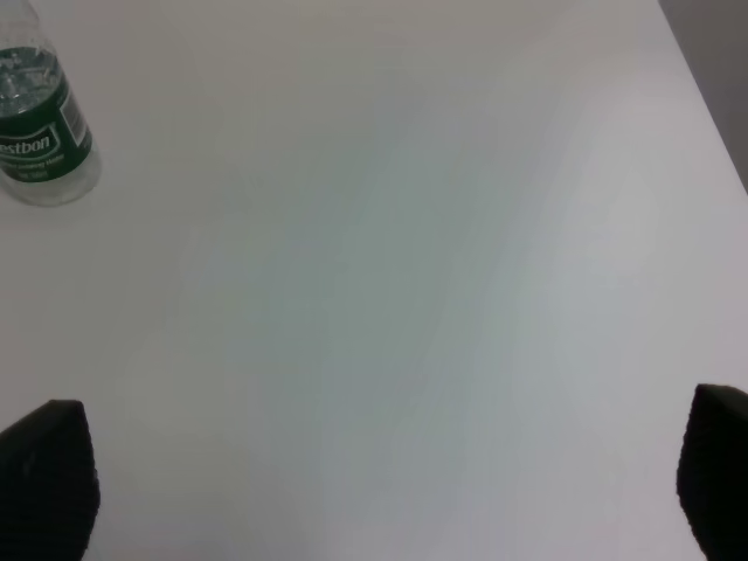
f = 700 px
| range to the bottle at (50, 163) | 14 in |
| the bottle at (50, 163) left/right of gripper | left |
